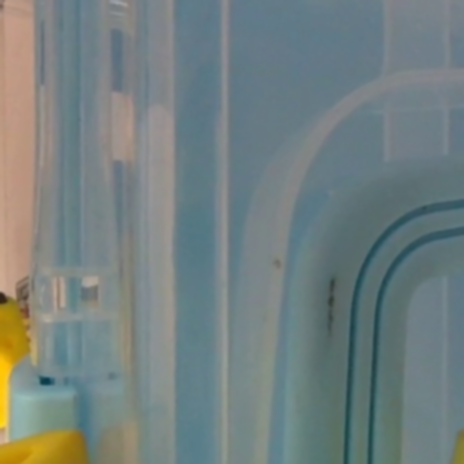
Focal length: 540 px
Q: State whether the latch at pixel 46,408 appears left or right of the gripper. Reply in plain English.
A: Pretty sure it's left.
